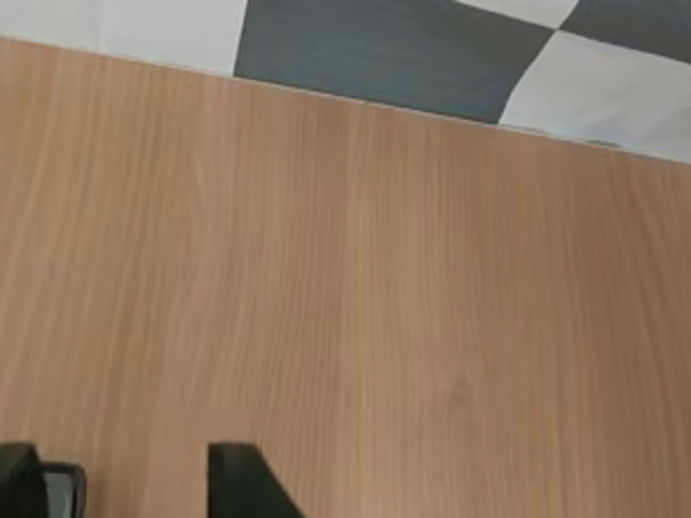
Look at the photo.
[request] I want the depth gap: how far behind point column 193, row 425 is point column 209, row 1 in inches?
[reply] About 2.8 inches.
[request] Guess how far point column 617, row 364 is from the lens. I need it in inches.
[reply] About 19.0 inches.
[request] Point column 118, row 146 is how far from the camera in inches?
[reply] About 18.3 inches.
